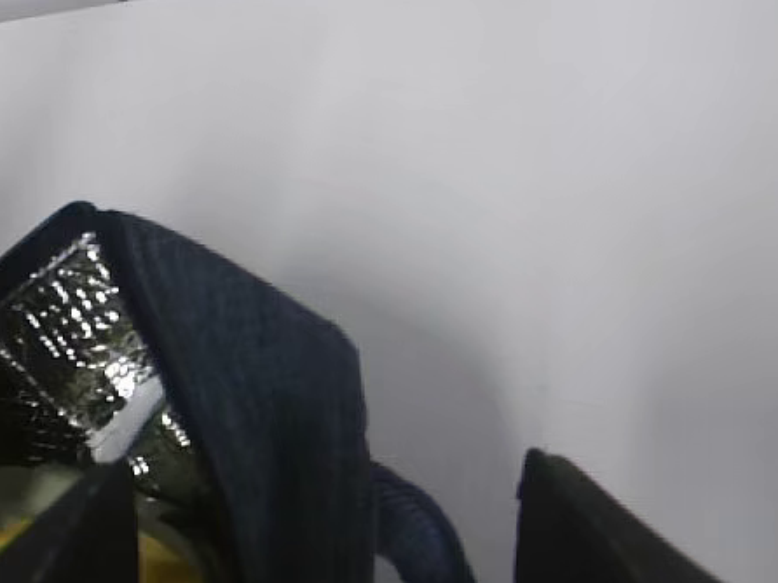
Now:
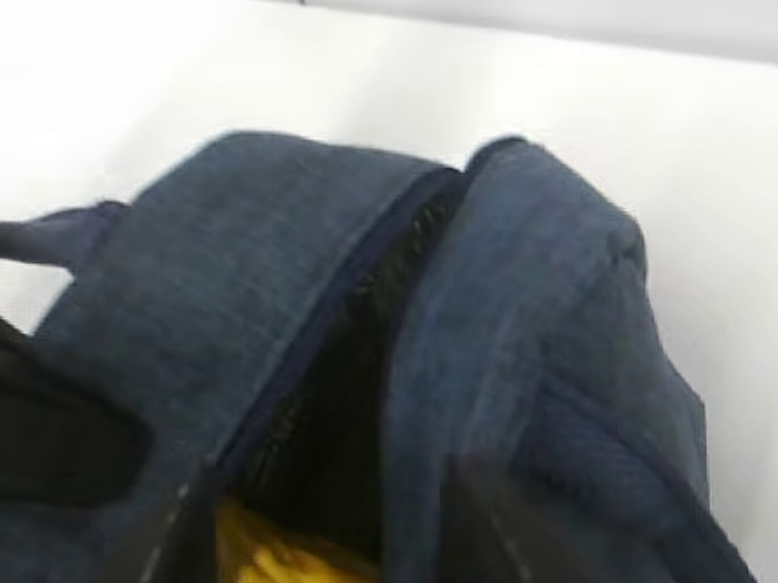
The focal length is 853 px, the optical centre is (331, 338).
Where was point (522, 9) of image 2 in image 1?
out of view
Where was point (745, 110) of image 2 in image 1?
out of view
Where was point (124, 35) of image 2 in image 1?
out of view
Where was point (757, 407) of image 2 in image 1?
out of view
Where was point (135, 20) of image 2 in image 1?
out of view
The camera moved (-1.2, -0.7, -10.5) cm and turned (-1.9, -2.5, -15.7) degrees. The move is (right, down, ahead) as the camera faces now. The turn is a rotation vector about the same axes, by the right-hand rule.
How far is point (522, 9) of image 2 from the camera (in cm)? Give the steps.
In image 1: out of view, so can't triangulate
Estimated depth ≈ 45.8 cm
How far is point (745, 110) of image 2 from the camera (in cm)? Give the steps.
In image 1: out of view, so can't triangulate
Estimated depth ≈ 39.9 cm
